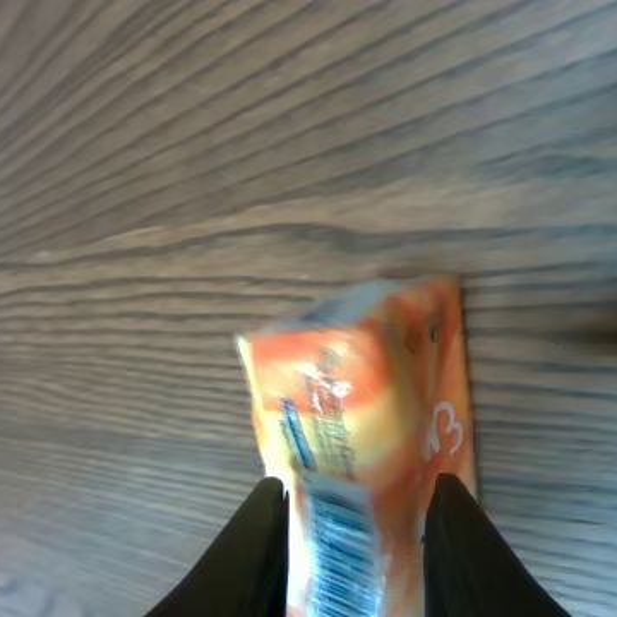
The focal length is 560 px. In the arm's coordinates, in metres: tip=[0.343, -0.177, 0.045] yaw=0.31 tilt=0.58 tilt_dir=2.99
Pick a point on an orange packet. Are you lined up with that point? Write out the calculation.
Orange packet: pixel (355, 367)
Going straight down, the gripper lands at: (342, 507)
Error right in the picture ≈ 0.004 m
Error up in the picture ≈ 0.026 m
Picture right, in the arm's axes = (cos(yaw), sin(yaw)) = (cos(0.31), sin(0.31)) = (0.952, 0.305)
Picture up, in the arm's axes = (-sin(yaw), cos(yaw)) = (-0.305, 0.952)
Move = error right · picture right + error up · picture up = 0.004 · (0.952, 0.305) + 0.026 · (-0.305, 0.952) = (-0.004, 0.026) m
Goal = tip + move = (0.343, -0.177) + (-0.004, 0.026) = (0.339, -0.151) m
Distance to move = √((-0.004)² + 0.026²) = 0.026 m
Lined up (within 0.02 m)? 0.026 ≥ 0.02, so no
